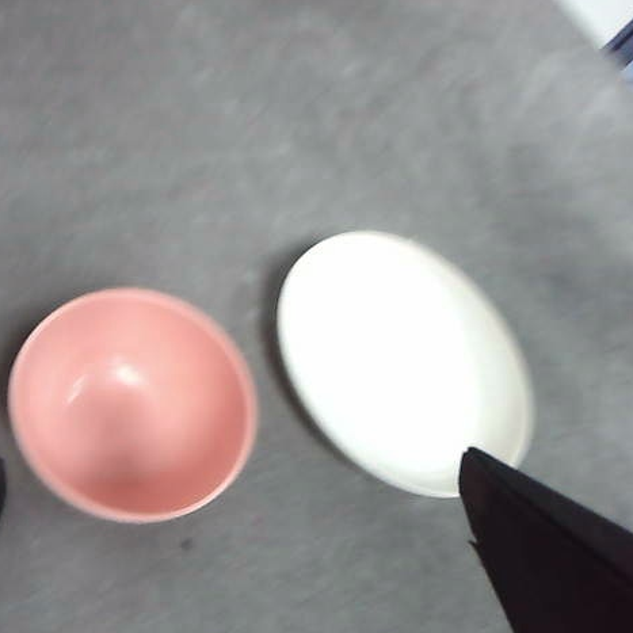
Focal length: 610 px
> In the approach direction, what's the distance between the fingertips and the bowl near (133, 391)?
roughly 20.8 cm
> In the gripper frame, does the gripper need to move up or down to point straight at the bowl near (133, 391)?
down
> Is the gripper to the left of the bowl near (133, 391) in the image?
no
